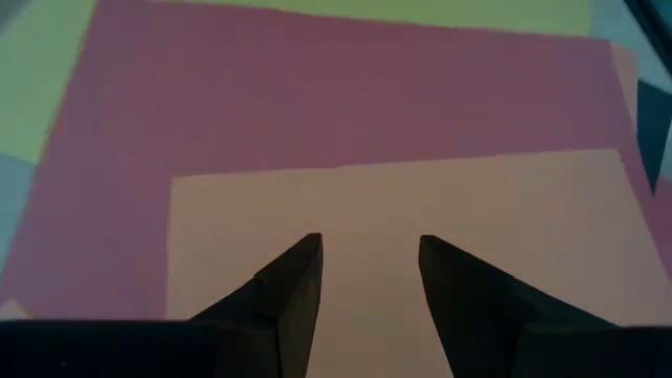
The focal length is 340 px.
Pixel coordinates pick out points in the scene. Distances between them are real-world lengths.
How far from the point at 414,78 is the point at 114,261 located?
0.175 m

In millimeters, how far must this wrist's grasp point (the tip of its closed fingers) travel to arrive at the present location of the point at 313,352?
61

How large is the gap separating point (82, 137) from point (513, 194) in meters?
0.218

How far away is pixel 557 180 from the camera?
17.9 centimetres

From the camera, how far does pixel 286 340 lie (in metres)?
0.062

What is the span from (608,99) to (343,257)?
184 mm

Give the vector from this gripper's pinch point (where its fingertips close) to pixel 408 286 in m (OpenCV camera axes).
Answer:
(0.022, 0.023, 0.044)

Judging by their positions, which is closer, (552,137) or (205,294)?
(205,294)

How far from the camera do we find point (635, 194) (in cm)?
18.0

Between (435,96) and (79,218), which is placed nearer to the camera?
(79,218)

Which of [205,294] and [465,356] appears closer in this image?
[465,356]

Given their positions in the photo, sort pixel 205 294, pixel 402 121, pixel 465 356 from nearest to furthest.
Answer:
pixel 465 356 < pixel 205 294 < pixel 402 121

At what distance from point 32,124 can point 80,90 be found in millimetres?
27

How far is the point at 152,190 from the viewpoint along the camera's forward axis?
159 millimetres

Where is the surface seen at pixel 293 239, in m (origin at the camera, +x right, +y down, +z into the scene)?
(-0.021, 0.022, 0.156)

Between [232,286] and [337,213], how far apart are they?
5.7 cm

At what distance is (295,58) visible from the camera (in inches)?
7.50

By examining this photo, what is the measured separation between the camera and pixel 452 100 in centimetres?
18.9

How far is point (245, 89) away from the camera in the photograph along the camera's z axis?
181 mm

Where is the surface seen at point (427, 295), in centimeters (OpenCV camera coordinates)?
(2.5, 2.9, 9.6)

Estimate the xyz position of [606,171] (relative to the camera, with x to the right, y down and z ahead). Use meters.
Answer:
(0.146, -0.011, 0.183)

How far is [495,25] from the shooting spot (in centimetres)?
21.1

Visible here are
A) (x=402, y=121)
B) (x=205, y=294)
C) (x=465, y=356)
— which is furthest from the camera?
(x=402, y=121)

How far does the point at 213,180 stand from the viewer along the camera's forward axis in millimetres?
163

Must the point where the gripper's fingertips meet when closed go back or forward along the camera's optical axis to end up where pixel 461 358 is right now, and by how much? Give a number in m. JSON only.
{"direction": "back", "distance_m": 0.032}

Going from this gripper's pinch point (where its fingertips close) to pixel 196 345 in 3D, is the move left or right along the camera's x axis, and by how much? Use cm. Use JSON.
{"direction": "left", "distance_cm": 2.4}

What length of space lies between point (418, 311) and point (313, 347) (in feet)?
0.158
